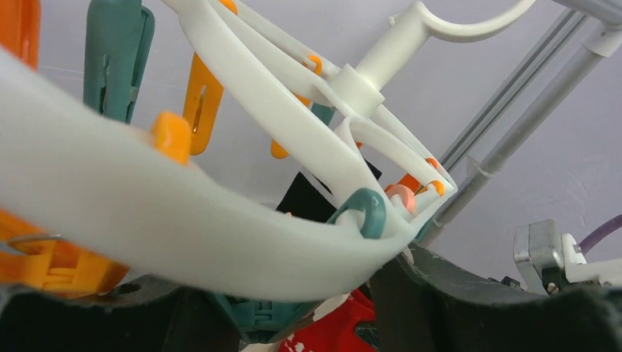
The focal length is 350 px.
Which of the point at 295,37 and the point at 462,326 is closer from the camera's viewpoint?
the point at 462,326

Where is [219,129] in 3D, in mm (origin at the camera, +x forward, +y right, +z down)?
(571, -151, -77)

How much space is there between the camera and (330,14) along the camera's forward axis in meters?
0.49

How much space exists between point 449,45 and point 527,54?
0.19m

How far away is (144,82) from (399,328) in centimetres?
49.7

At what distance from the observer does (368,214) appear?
98mm

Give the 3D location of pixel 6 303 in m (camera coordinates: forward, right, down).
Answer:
(0.034, -0.030, 0.012)

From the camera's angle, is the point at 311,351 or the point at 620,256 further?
the point at 620,256

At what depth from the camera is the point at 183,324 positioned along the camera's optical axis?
6.9cm

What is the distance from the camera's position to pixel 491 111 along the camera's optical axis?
2.339 ft

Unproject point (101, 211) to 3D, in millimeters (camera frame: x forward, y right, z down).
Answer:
(61, -37, 6)

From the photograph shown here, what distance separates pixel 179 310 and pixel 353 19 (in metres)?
0.52

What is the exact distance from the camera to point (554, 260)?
19.8 centimetres

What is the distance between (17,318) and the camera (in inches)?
1.37

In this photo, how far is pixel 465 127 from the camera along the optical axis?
759 millimetres

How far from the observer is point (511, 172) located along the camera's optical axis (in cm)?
68.3

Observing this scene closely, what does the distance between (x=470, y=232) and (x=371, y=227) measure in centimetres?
74.8

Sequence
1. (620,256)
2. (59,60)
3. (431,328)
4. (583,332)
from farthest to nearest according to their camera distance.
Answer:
(620,256) → (59,60) → (431,328) → (583,332)

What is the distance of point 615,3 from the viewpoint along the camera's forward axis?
8.78 inches

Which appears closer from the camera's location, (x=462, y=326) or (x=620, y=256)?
(x=462, y=326)

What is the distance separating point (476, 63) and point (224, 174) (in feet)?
1.68

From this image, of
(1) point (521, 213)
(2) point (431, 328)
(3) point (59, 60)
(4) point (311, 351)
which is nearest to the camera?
(2) point (431, 328)
